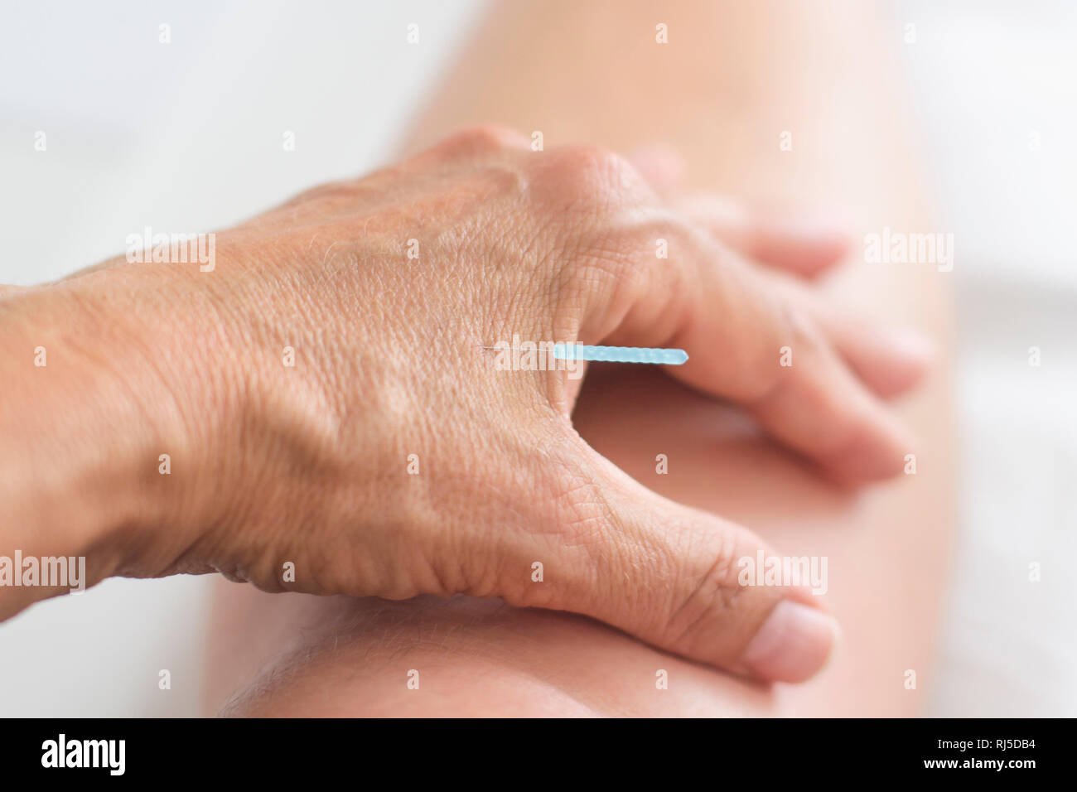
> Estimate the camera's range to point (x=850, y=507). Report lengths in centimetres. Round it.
35 cm
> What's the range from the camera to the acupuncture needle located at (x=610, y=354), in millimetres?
299 mm
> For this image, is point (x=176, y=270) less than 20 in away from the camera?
yes
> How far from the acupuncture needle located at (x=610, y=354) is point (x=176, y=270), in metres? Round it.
0.09 m
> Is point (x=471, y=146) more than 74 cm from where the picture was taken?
no
